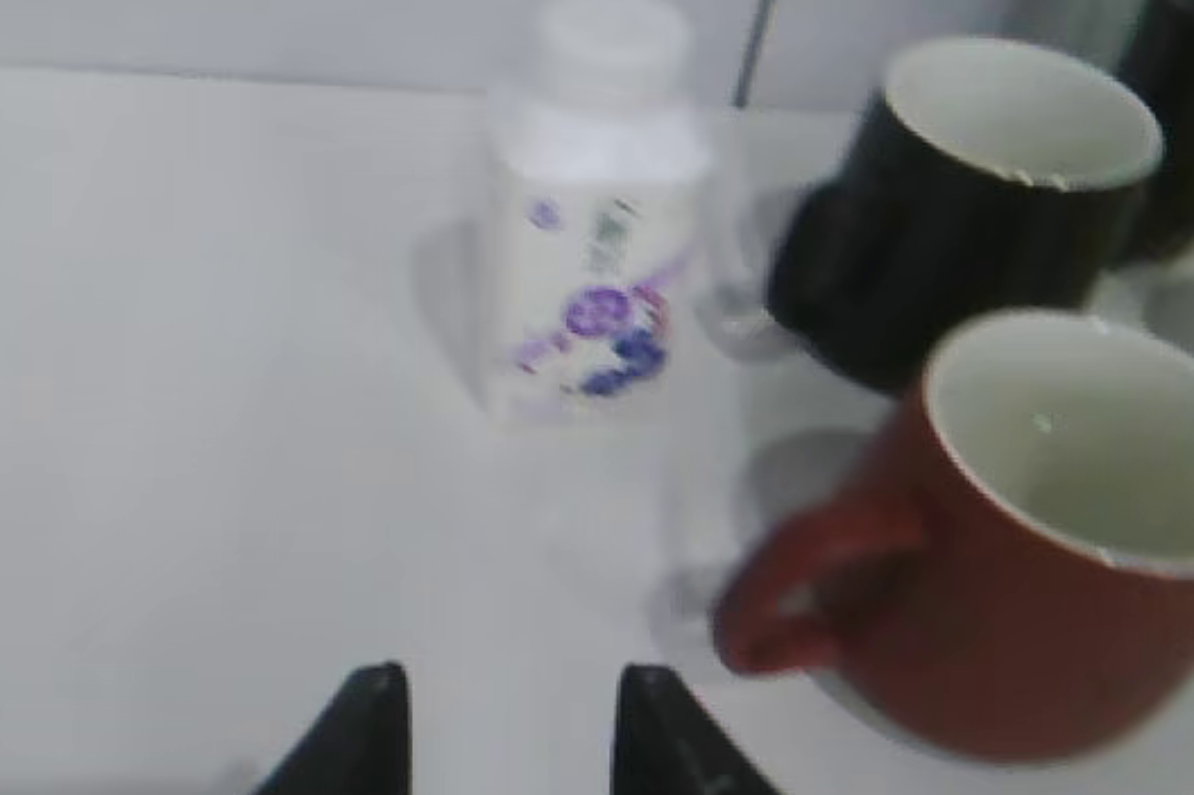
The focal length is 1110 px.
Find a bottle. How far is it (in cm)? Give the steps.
Position in the image: (601, 150)
Edges: (487, 199), (697, 213)
Size in the image = sqrt((697 - 487)^2 + (213 - 199)^2) = 210 px
True size: about 5.6 cm
Distance = focal length * true size / size in the image = 1110 * 5.6 / 210 = 29.6 cm
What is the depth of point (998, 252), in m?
0.323
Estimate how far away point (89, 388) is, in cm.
34.8
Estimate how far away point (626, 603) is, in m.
0.305
